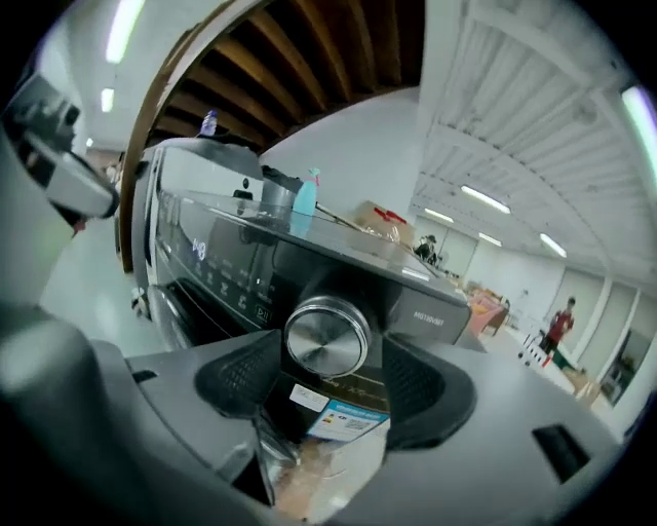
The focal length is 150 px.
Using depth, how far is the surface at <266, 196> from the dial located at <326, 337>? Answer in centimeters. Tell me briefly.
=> It comes to 124 centimeters.
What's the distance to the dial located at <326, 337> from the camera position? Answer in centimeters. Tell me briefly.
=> Maybe 10 centimeters.
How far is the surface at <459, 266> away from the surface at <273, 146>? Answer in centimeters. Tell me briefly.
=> Looks like 742 centimeters.
